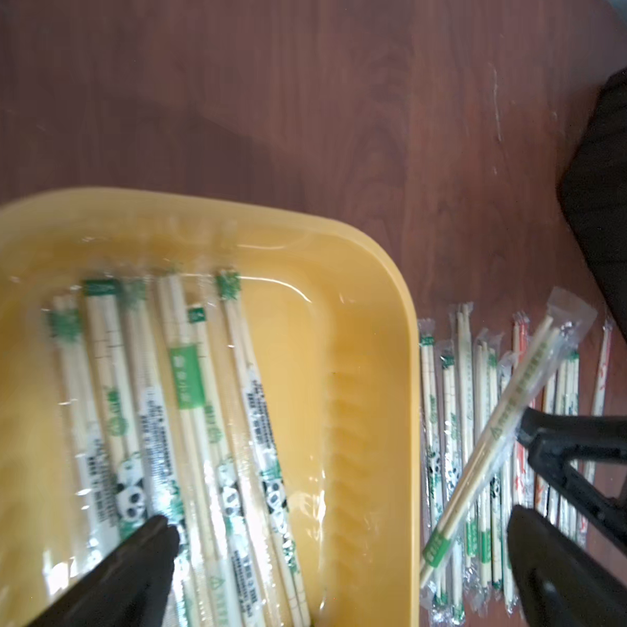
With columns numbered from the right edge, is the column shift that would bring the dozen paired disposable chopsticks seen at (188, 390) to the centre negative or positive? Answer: negative
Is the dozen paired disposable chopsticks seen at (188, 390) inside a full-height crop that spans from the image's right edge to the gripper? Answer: no
